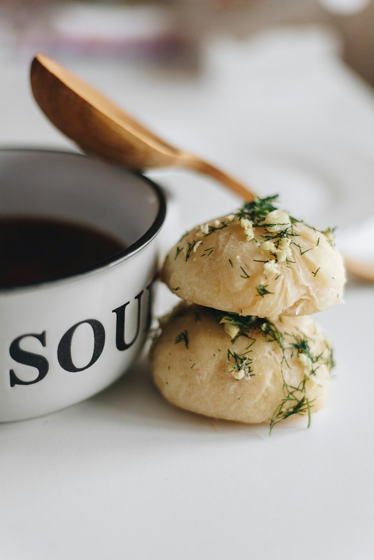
> Need to know how long the top dumpling at column 257, row 264 is before moving on.
2.5 inches
> In the real world, how long is the bottom dumpling at column 241, row 364?
2.6 inches
> Depth comparison between the top dumpling at column 257, row 264 and the wooden spoon at column 110, row 126: which is farther?
the wooden spoon
> Please determine how far apart the bottom dumpling at column 241, row 364 and the top dumpling at column 257, row 264 are.
1.5 inches
